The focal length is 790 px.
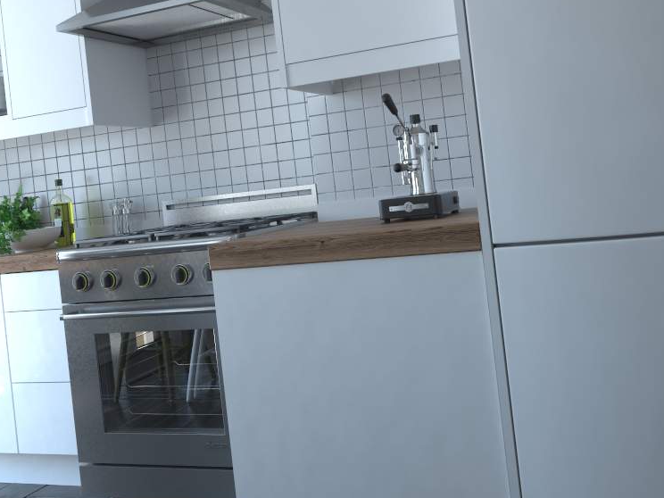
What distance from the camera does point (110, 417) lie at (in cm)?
269

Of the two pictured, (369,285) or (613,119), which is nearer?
(613,119)

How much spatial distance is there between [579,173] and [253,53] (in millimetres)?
1630

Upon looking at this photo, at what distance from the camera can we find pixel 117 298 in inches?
103

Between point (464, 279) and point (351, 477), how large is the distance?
0.63 metres

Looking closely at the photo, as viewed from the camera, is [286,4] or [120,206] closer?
[286,4]

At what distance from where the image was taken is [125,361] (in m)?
2.64

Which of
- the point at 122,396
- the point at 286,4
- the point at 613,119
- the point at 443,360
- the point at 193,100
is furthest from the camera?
the point at 193,100

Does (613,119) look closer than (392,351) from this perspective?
Yes

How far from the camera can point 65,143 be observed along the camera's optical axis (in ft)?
11.3

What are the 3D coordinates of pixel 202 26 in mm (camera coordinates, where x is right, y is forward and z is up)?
(-516, 3059, 882)

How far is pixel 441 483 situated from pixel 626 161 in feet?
3.06

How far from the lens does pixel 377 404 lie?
2114mm

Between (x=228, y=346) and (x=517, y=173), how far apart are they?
0.95 meters

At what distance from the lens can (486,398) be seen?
2.00 meters

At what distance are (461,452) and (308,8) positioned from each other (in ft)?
4.47

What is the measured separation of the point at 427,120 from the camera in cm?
267

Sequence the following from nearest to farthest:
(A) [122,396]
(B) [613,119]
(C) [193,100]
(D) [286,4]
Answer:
1. (B) [613,119]
2. (D) [286,4]
3. (A) [122,396]
4. (C) [193,100]

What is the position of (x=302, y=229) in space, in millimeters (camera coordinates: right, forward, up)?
(-91, 2482, 62)

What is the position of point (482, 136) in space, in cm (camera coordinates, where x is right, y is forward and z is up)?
(37, 192, 28)

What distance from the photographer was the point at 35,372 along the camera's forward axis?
298 centimetres

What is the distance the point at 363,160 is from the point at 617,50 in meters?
1.17

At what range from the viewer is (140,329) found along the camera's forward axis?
2.60m
